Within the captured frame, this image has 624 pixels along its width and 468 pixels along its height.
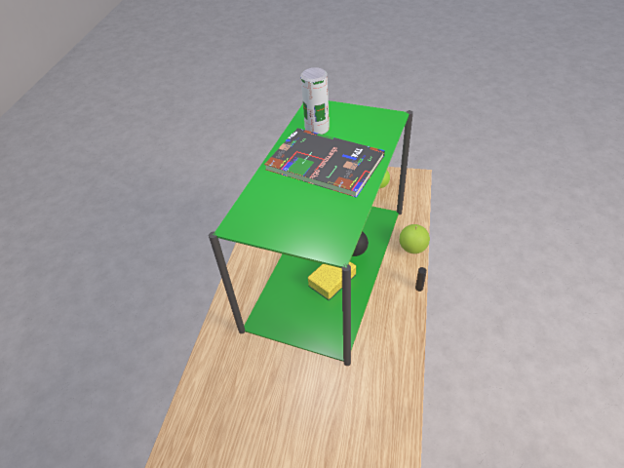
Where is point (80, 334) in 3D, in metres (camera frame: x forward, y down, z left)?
(1.930, 0.408, 0.936)

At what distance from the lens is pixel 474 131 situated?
107.24 inches

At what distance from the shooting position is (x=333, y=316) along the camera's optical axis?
1.08m

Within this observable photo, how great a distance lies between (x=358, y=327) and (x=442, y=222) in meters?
1.31

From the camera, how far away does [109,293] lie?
81.35 inches

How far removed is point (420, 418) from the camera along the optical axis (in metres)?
0.92

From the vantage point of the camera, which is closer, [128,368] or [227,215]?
[227,215]

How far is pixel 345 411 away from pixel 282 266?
396 millimetres

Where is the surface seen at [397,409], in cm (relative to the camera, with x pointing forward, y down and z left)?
(93.5, 34.3, -16.7)

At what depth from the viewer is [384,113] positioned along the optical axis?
3.545 feet

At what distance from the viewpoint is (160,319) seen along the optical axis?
196.0 centimetres

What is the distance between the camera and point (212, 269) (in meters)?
2.13

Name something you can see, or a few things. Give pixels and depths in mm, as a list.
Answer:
- can (315, 99): 969 mm
- sponge (328, 280): 1110 mm
- book (326, 161): 951 mm

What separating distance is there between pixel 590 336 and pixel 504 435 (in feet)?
1.79

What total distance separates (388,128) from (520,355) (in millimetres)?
1154

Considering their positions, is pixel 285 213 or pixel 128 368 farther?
pixel 128 368

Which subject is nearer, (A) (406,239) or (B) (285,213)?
(B) (285,213)

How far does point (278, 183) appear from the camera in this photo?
3.064 ft
